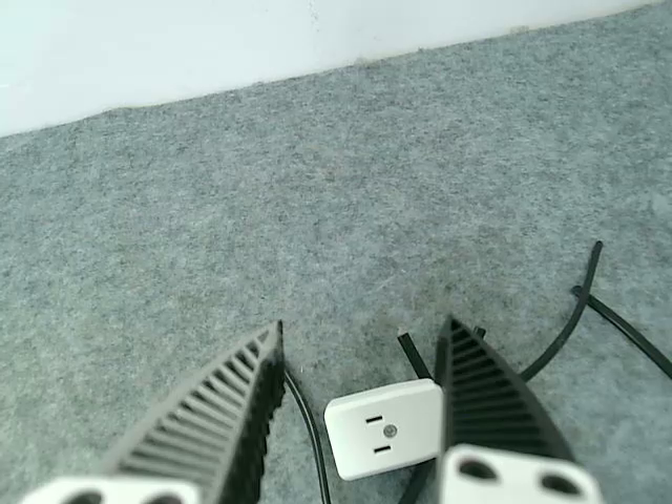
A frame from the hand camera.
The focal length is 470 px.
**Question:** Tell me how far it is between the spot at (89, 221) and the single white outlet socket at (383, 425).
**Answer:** 0.219 metres.

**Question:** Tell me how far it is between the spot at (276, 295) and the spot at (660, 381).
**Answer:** 0.187 metres.

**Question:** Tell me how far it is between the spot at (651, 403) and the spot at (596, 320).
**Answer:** 0.042 metres.

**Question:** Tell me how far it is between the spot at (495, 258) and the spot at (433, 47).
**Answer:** 0.187 metres.

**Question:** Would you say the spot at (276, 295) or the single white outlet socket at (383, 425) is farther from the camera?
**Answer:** The spot at (276, 295).

